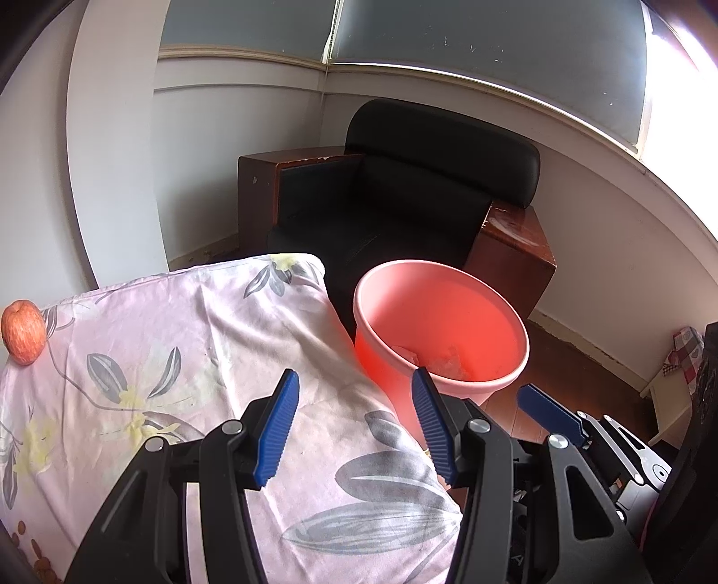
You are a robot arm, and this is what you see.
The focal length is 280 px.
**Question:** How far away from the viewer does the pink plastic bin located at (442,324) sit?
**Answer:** 43.5 centimetres.

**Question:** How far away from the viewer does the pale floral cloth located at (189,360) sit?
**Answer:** 24.5 centimetres.

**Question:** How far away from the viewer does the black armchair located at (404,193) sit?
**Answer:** 97.1 centimetres.

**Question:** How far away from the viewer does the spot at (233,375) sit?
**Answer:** 24.5 centimetres.

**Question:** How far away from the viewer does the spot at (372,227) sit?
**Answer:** 85.9 centimetres.

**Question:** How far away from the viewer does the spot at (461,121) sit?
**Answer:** 85.7 centimetres.

